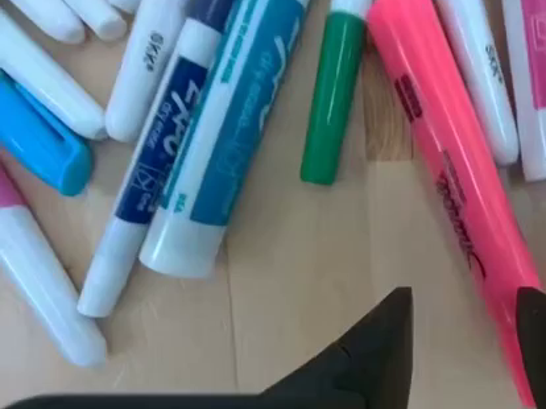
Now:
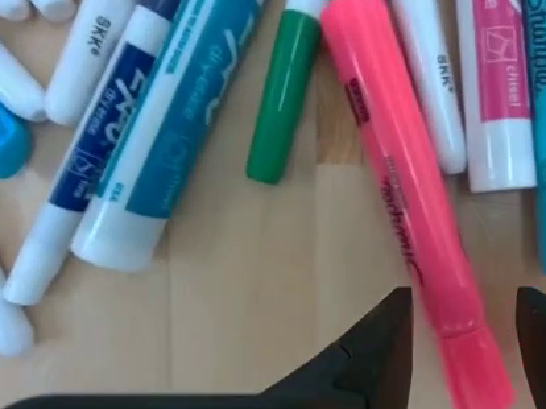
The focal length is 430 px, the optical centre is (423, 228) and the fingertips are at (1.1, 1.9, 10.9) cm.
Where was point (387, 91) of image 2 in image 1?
[437, 84]
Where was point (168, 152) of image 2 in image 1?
[226, 160]
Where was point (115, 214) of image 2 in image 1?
[179, 224]
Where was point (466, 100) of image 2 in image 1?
[516, 90]
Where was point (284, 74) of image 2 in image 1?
[333, 75]
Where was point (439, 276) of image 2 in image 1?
[500, 267]
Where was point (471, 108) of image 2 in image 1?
[522, 97]
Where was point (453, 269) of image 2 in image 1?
[513, 260]
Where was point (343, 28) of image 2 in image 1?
[390, 24]
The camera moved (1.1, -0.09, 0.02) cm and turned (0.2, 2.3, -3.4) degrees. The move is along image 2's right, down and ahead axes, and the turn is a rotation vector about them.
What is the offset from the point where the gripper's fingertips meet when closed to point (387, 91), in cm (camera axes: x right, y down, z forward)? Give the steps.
In image 1: (437, 84)
Lens distortion: small
With the camera's turn undone = (437, 84) rotated by (-0.2, -2.3, 3.4) degrees = (428, 86)
Parallax in x = 428 - 387 = 41 px
Pixels from centre = 428 - 423 = 5 px
Depth = (focal length × move right - pixels from centre × move ahead) / parallax = (430 × 1.1 - 5 × 0.02) / 41 = (473 - 0.1) / 41 = 472.9 / 41 = 11.5 cm
Right of the camera = (x - centre x) × depth / focal length = (387 - 423) × 11.5 / 430 = -1.0 cm
Down from the camera = (y - centre y) × depth / focal length = (91 - 228) × 11.5 / 430 = -3.7 cm
From the fingertips = (right, down, depth) - fingertips = (-1.0, -3.7, 11.5) - (1.1, 1.9, 10.9) = (-2.1, -5.6, 0.6) cm
Between the fingers? no
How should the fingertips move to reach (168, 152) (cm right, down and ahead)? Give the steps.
In image 1: (226, 160)
Lens distortion: small
With the camera's turn undone = (226, 160) rotated by (-0.2, -2.3, 3.4) degrees = (209, 148)
Parallax in x = 209 - 168 = 41 px
Pixels from centre = 209 - 423 = -214 px
Depth = (focal length × move right - pixels from centre × move ahead) / parallax = (430 × 1.1 - (-214) × 0.02) / 41 = (473 - (-4.28)) / 41 = 477.28 / 41 = 11.6 cm
Right of the camera = (x - centre x) × depth / focal length = (168 - 423) × 11.6 / 430 = -6.9 cm
Down from the camera = (y - centre y) × depth / focal length = (152 - 228) × 11.6 / 430 = -2.1 cm
From the fingertips = (right, down, depth) - fingertips = (-6.9, -2.1, 11.6) - (1.1, 1.9, 10.9) = (-8.0, -4.0, 0.7) cm
Between the fingers? no
